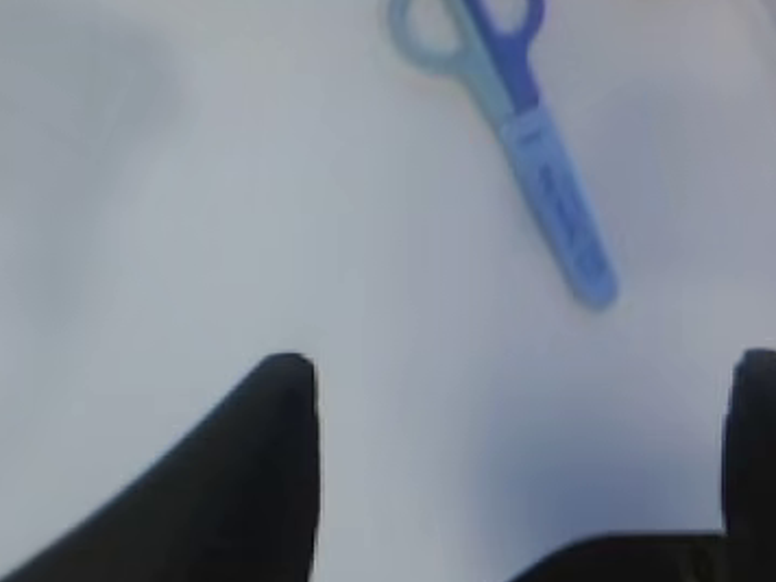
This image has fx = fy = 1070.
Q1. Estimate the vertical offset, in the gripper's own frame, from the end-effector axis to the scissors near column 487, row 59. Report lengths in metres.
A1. down by 0.023 m

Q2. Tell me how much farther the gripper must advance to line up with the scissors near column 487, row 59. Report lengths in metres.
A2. 0.219 m

